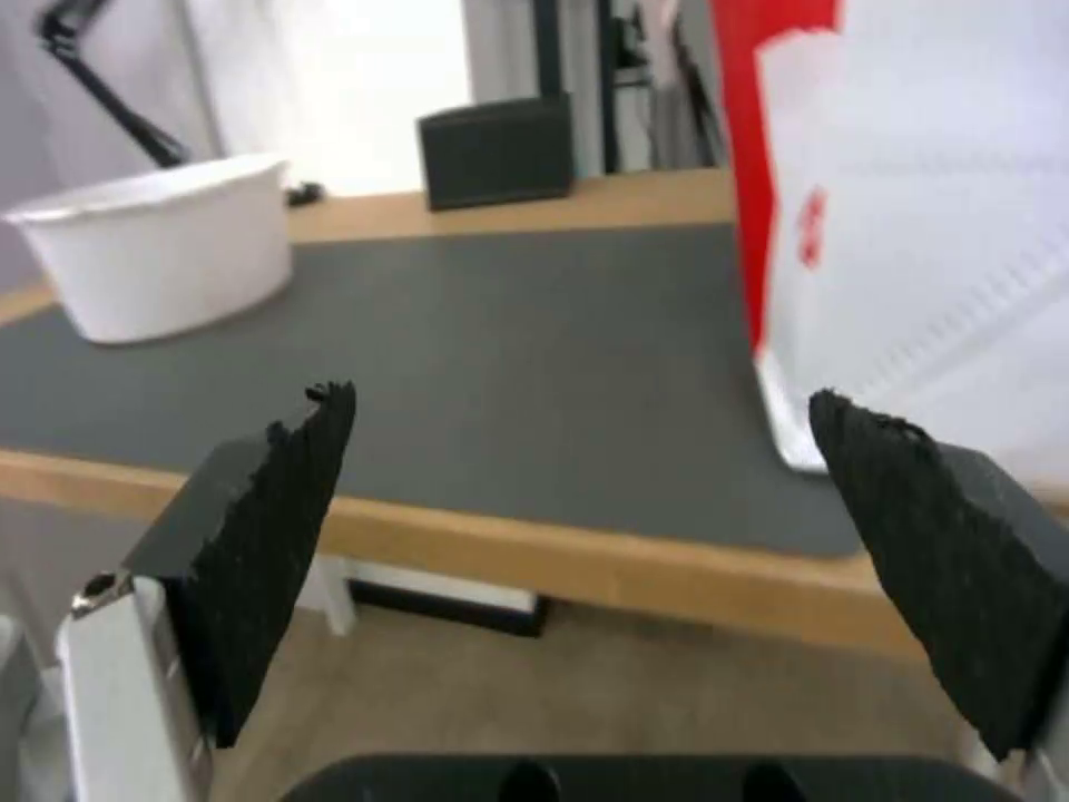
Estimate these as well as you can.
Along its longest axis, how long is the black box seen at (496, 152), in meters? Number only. 0.204
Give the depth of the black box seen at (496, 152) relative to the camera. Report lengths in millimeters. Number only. 728
